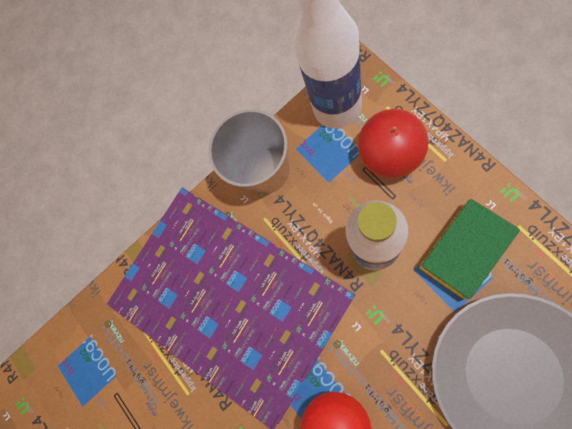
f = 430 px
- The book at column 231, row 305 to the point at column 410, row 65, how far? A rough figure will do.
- Straight line: 116 centimetres.
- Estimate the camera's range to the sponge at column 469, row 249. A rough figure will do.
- Roughly 44 centimetres.
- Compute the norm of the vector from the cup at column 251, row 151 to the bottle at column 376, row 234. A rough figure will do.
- Estimated: 24 centimetres.
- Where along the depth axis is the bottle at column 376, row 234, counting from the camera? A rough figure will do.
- Somewhere near 33 centimetres.
